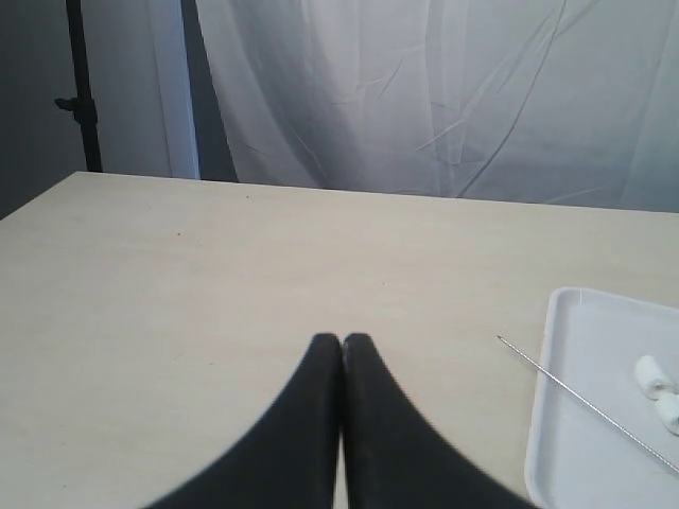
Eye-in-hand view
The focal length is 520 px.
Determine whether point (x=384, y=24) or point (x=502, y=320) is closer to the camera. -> Looks like point (x=502, y=320).
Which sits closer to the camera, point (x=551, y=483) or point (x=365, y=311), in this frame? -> Point (x=551, y=483), I think.
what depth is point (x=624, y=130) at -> About 0.752 m.
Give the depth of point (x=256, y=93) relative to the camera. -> I'd estimate 0.887 m.
